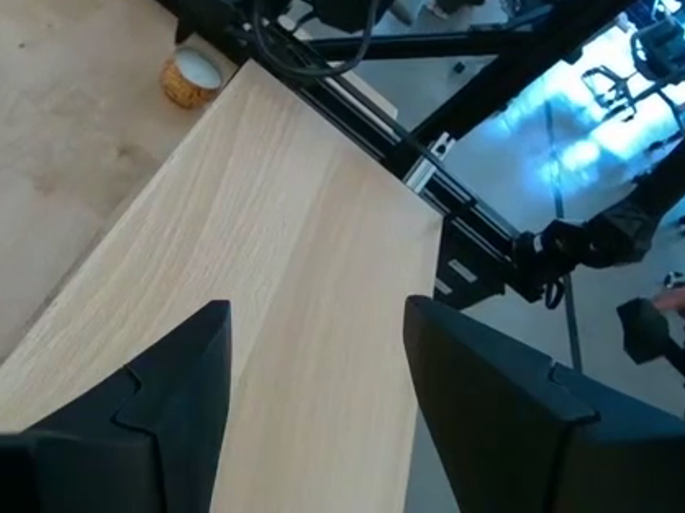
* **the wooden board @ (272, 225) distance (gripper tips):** 207 mm
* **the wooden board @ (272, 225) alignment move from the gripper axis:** left 6 mm, down 53 mm
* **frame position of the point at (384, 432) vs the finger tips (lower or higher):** lower
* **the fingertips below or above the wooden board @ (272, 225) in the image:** below
